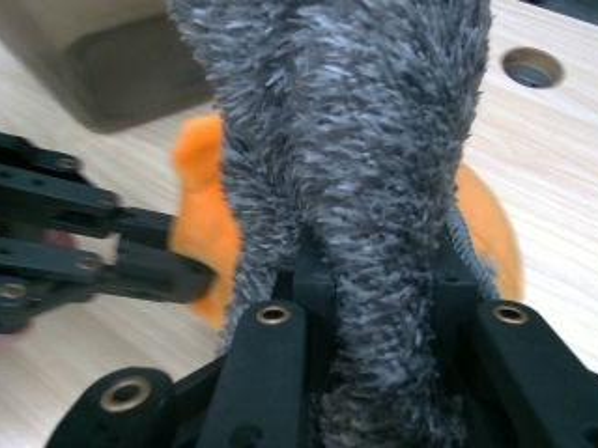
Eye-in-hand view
- Distance of the orange plush at (202,215) from the lens? [cm]
- About 14.4 cm.
- Who is nearer to the camera, point (154,56) or point (337,392)?
- Point (337,392).
- Of the two, point (307,137) and point (79,127), which one is farther back?
- Point (79,127).
- Guess how far point (262,267) is from the lens. [cm]
- About 9.5 cm.
- i need the depth for point (288,327)
[cm]
- About 6.7 cm.
- How far is point (421,62) from me, looking through this camera? [cm]
- About 6.8 cm.
- Kindly provide the distance between the orange plush at (202,215) and point (288,327). [cm]
- About 8.5 cm.
